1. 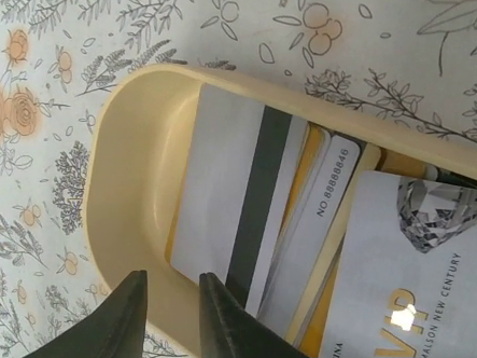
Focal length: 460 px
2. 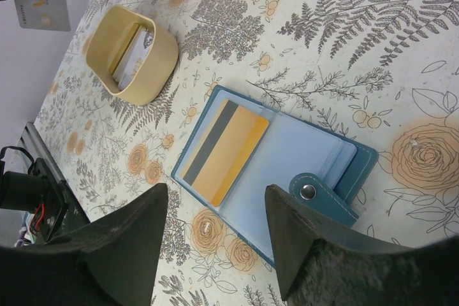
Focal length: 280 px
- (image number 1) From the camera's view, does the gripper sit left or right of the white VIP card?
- Left
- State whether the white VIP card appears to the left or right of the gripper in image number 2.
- Left
